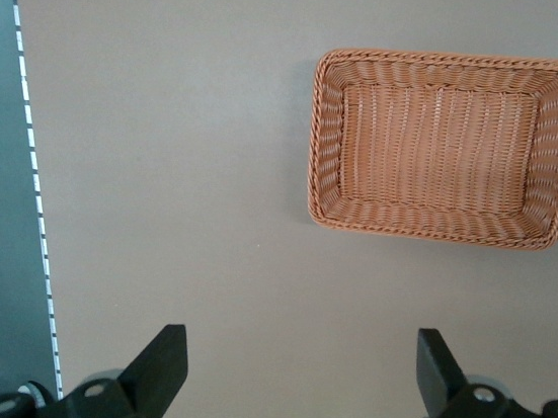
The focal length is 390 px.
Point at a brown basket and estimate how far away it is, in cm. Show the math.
Position in the image: (435, 146)
Edges: (440, 238), (452, 54)
Span in pixels = √((452 − 440)² + (238 − 54)²) = 184 px
Physical span ≈ 24.4 cm
Distance = focal length × physical span / span in pixels = 390 × 24.4 / 184 = 51.7 cm
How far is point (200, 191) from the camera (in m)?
0.652
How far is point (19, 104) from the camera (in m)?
0.694
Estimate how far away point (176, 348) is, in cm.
14.3
